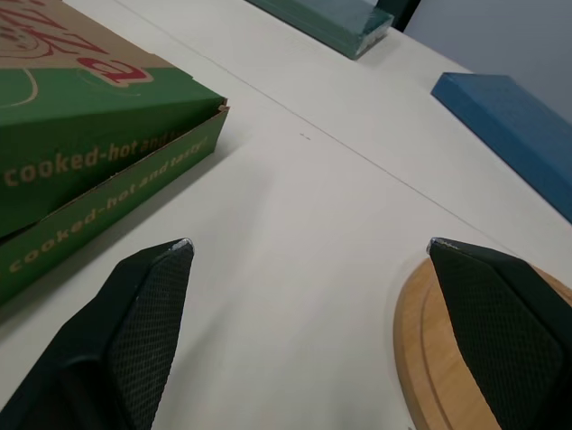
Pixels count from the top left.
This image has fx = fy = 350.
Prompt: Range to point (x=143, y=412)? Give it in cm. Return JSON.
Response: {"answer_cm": 6.7}

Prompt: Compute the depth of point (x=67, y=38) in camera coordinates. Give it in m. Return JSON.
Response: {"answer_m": 0.199}

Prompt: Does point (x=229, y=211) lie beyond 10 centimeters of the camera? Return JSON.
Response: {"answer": true}

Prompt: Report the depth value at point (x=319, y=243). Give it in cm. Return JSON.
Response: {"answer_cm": 23.1}

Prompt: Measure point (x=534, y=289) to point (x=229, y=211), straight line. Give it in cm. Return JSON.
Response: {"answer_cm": 17.7}

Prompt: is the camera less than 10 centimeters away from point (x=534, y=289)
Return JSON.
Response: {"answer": true}

